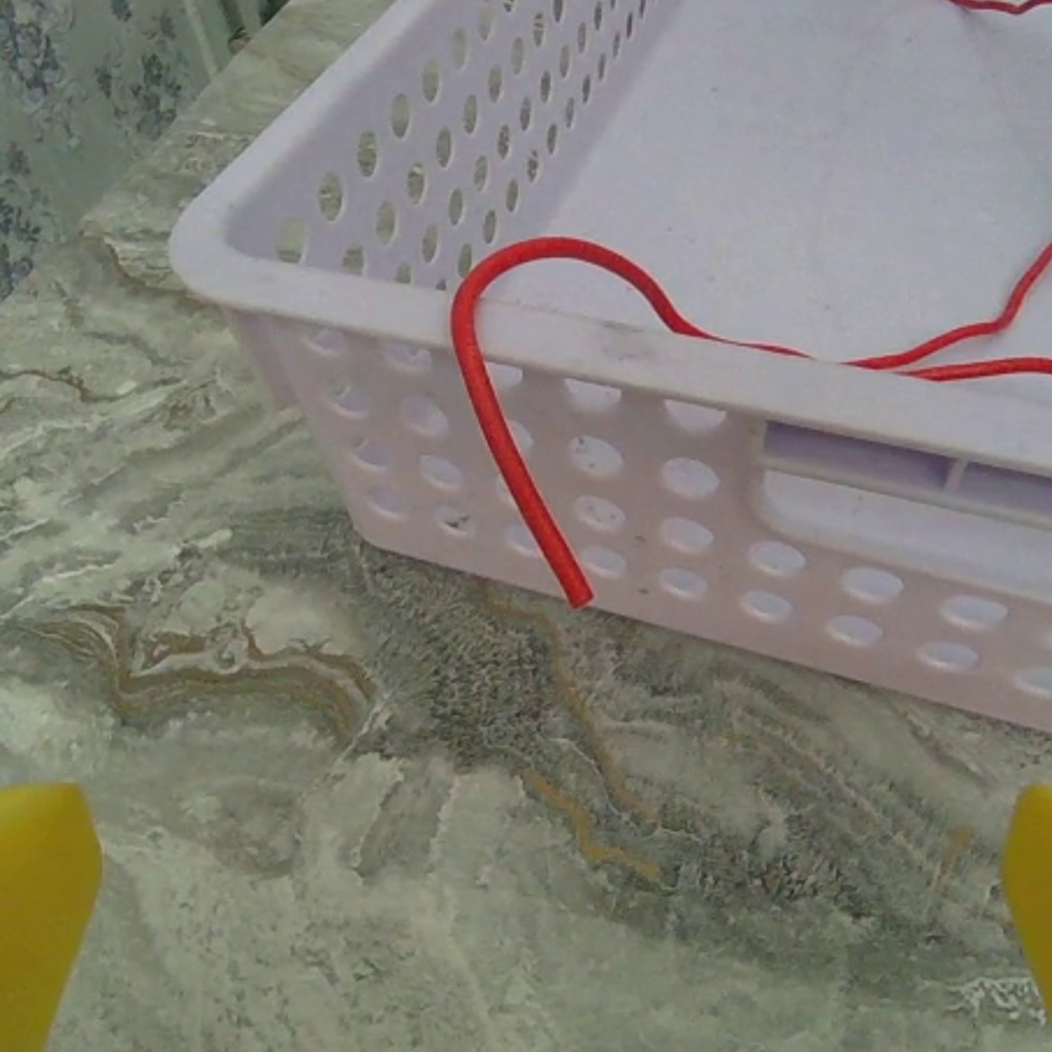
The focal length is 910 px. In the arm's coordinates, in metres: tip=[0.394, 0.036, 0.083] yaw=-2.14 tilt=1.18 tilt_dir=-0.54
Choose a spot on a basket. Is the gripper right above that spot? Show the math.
Basket: at (834, 156)
Going straight down, the gripper lands at: (572, 997)
Gap right in the image ~ 0.085 m
Gap up in the image ~ 0.228 m
Image right, in the arm's axes = (cos(yaw), sin(yaw)) = (cos(-2.14), sin(-2.14)) = (-0.539, -0.842)
Image up, in the arm's axes = (-sin(yaw), cos(yaw)) = (0.842, -0.539)
Move = gap right * image right + gap up * image up = 0.085 * (-0.539, -0.842) + 0.228 * (0.842, -0.539) = (0.146, -0.194) m
Goal = tip + move = (0.394, 0.036) + (0.146, -0.194) = (0.540, -0.158) m
Length of the move = sqrt(0.146**2 + (-0.194)**2) = 0.243 m
Lined up (within 0.02 m)? 0.243 >= 0.02, so no
